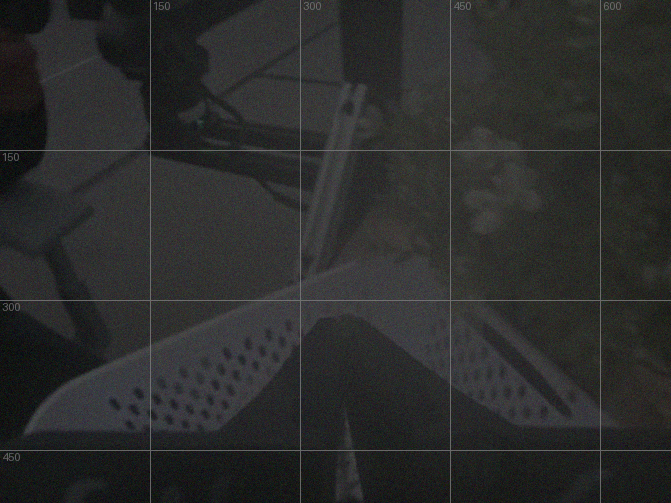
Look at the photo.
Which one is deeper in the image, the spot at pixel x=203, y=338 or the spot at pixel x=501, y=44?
the spot at pixel x=203, y=338
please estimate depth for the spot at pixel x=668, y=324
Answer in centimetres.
approx. 14.2 cm
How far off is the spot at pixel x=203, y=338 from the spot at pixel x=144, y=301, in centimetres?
approx. 123.2 cm
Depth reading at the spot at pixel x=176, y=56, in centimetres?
approx. 43.3 cm
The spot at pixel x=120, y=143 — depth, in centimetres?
approx. 205.5 cm
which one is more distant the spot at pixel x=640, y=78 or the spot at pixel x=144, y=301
the spot at pixel x=144, y=301
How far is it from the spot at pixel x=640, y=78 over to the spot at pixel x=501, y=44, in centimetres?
approx. 4.3 cm
